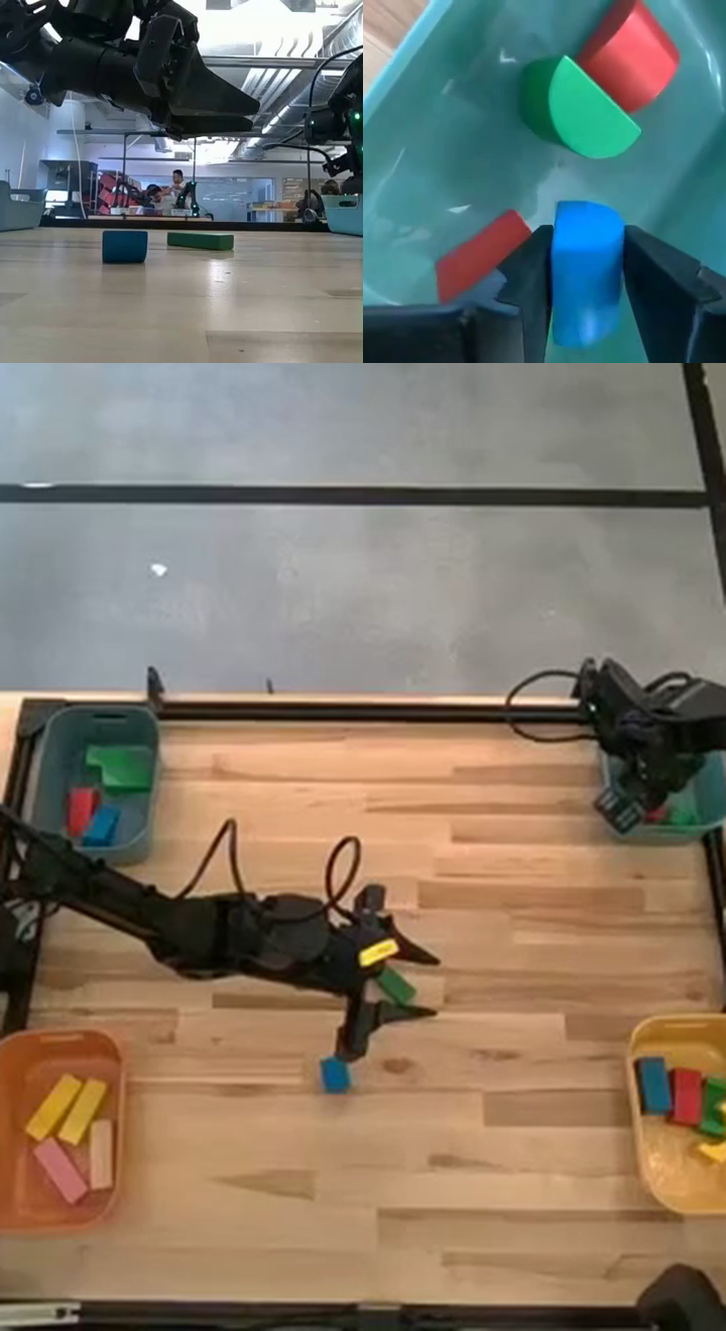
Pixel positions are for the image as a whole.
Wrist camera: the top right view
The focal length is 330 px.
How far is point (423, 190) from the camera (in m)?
0.121
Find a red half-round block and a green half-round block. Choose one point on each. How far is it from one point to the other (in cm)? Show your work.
Red half-round block: at (635, 50), depth ≈ 11.8 cm
Green half-round block: at (581, 106), depth ≈ 10.5 cm
Offset across the image ≈ 3.1 cm
Depth offset = 11.8 − 10.5 = 1.3 cm
Distance = √(offset across the image² + depth offset²) = √(3.1² + 1.3²) = 3.4 cm
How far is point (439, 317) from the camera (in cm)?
3.6
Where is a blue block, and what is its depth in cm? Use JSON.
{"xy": [585, 265], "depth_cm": 8.8}
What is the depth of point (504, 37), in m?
0.118
